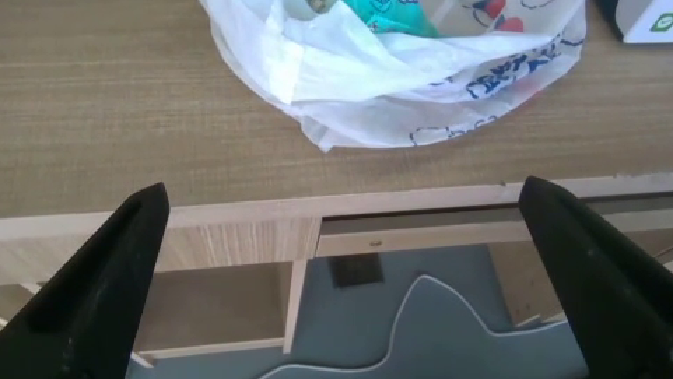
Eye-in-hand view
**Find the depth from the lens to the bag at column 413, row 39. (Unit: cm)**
27.3

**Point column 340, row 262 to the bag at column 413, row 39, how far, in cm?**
79.3

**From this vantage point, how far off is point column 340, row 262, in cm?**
102.3

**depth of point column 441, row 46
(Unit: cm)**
27.9

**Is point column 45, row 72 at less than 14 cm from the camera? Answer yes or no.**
no

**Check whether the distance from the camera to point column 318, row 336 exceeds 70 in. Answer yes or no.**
no

